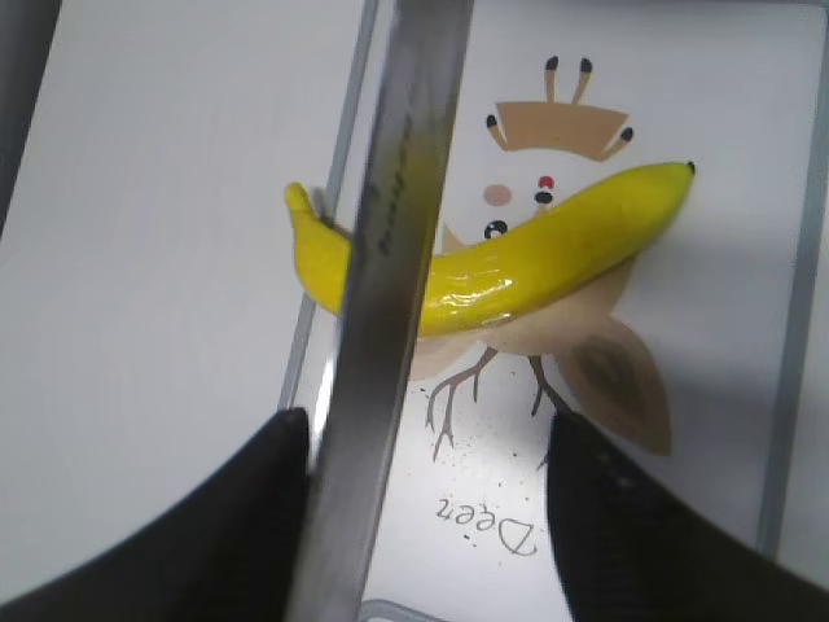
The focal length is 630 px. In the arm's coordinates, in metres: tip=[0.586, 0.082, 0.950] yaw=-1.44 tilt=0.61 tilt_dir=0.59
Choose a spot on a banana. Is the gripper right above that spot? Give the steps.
Banana: pixel (544, 248)
Where the gripper would land: (535, 432)
Gap right in the image ≈ 0.010 m
Gap up in the image ≈ 0.073 m
Image right, in the arm's axes = (cos(yaw), sin(yaw)) = (cos(-1.44), sin(-1.44)) = (0.130, -0.991)
Image up, in the arm's axes = (-sin(yaw), cos(yaw)) = (0.991, 0.130)
Move = gap right × image right + gap up × image up = 0.010 × (0.130, -0.991) + 0.073 × (0.991, 0.130) = (0.074, 0.000) m
New position = tip + move = (0.586, 0.082) + (0.074, 0.000) = (0.660, 0.082) m
Distance to move = √(0.074² + 0.000²) = 0.074 m
Lined up (within 0.02 m)? 0.074 ≥ 0.02, so no
